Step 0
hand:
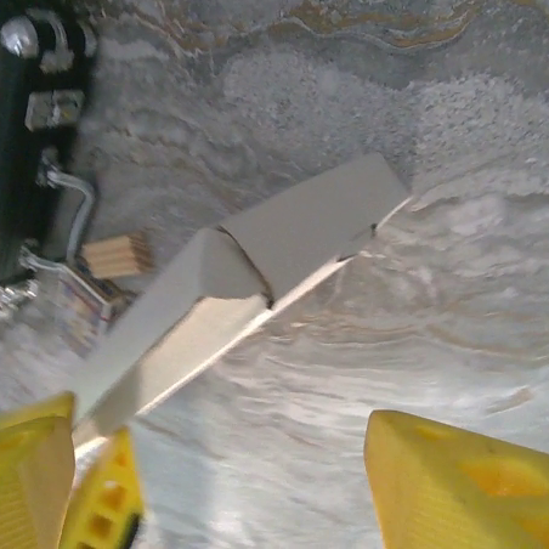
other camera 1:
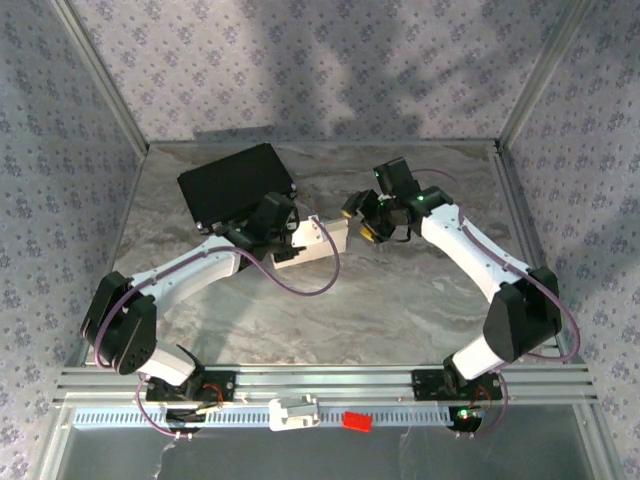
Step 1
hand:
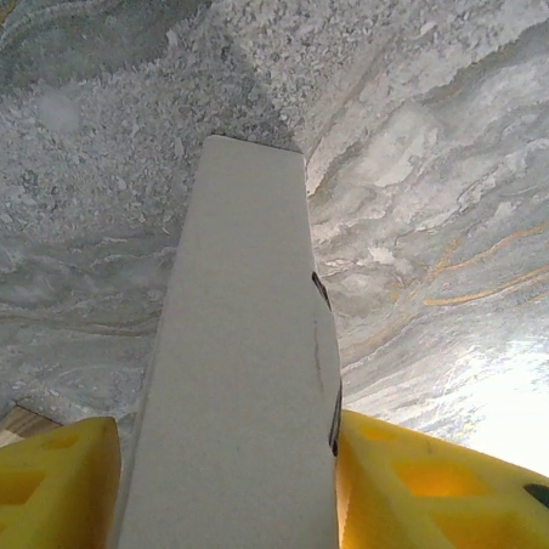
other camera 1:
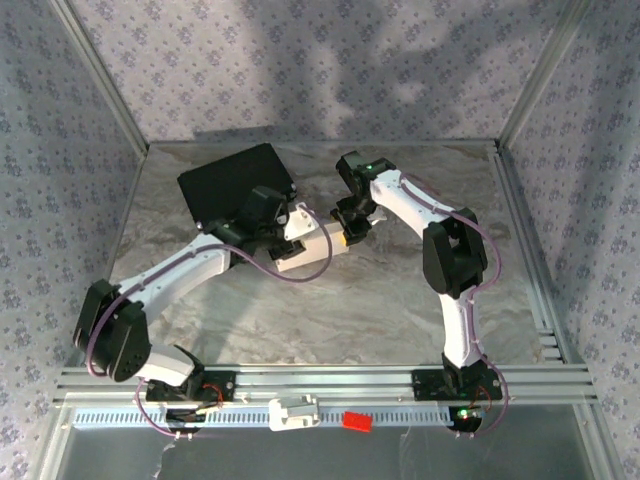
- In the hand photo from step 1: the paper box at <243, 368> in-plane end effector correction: Right 0.1 inches and up 0.9 inches.
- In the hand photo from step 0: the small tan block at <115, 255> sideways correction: Left 2.9 inches.
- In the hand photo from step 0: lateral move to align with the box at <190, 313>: Left 0.3 inches.
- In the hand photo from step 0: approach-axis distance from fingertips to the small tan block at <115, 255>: 10.1 inches.
